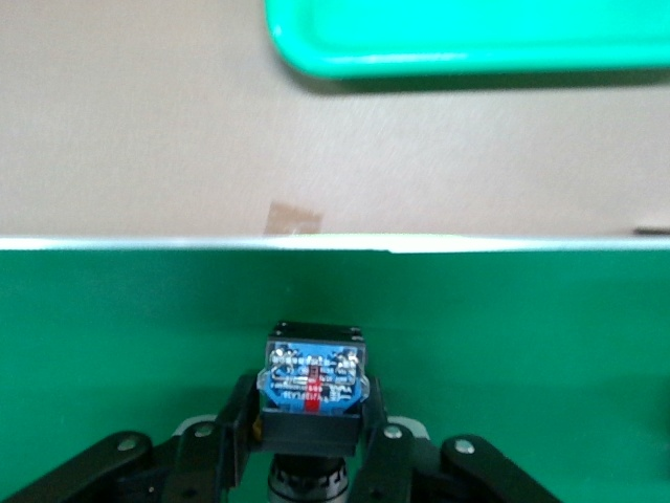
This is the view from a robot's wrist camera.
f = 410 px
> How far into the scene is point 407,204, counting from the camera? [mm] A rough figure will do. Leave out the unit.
222
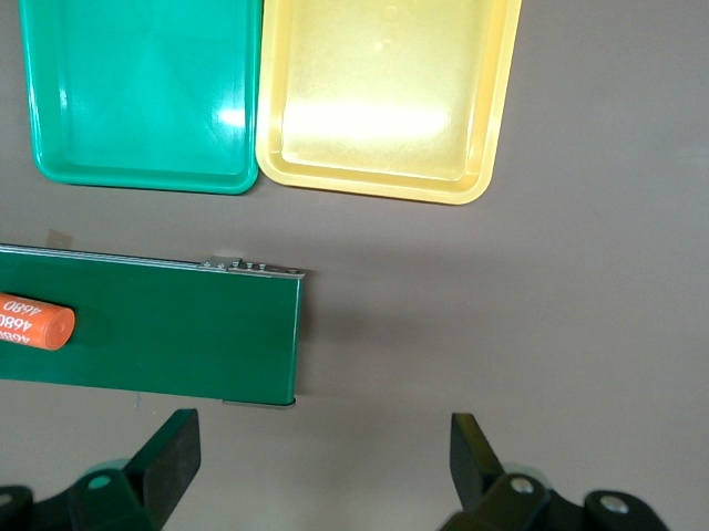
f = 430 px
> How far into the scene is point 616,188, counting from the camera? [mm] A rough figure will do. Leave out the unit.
507
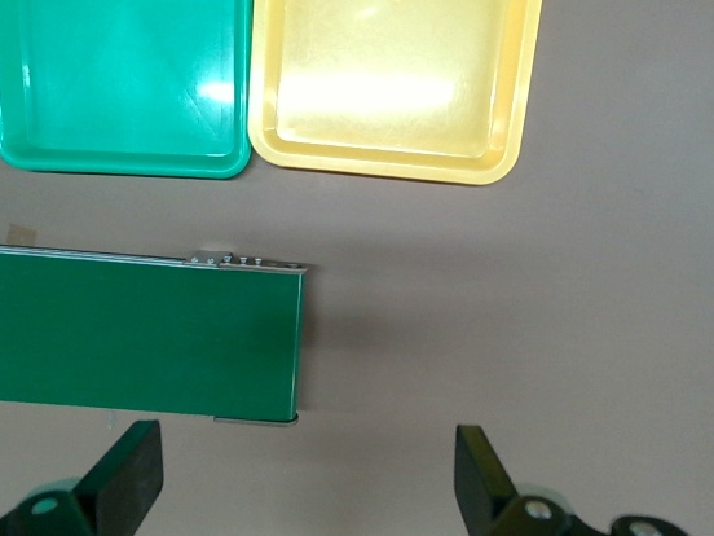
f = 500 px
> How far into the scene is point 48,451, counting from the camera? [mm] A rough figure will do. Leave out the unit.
573
